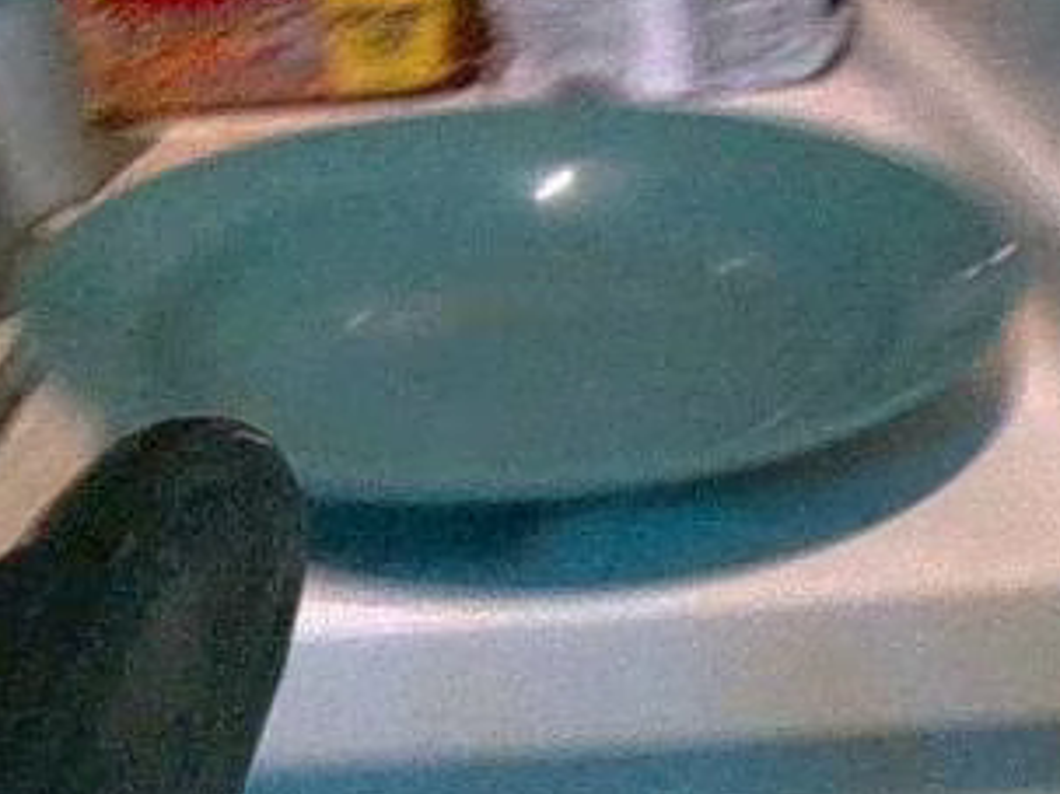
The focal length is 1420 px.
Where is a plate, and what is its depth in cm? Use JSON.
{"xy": [533, 299], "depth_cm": 38.0}
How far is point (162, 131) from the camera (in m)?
0.56
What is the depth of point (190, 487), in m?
0.09
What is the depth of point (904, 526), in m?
0.29
